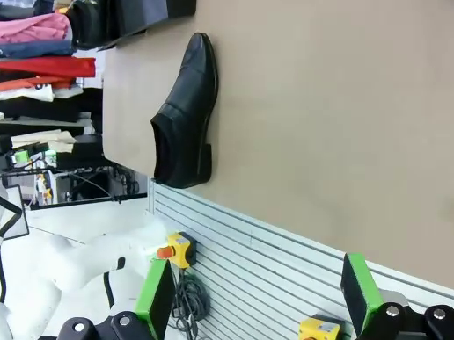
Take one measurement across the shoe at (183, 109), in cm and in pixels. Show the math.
Real span ≈ 8.6 cm
Edge pixels: (160, 108), (211, 112)
Span in pixels = √((211 - 160)² + (112 - 108)²) = 51 px
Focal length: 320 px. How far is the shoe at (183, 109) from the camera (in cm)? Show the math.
Distance from the camera = focal length × real span / span in pixels = 320 × 8.6 / 51 = 54.0 cm
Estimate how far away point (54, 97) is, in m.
1.689
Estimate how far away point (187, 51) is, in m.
0.530
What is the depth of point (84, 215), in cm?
110.6
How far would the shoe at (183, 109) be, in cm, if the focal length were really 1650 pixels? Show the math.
Distance from the camera = focal length × real span / span in pixels = 1650 × 8.6 / 51 = 278.2 cm
